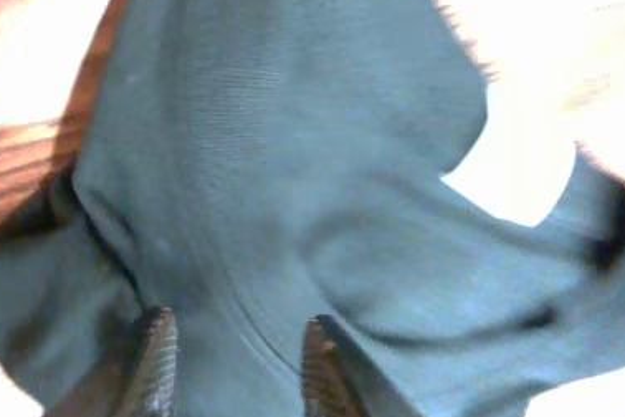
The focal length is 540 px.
fingertips → the dark fabric located at [263, 215]	7.6 cm.
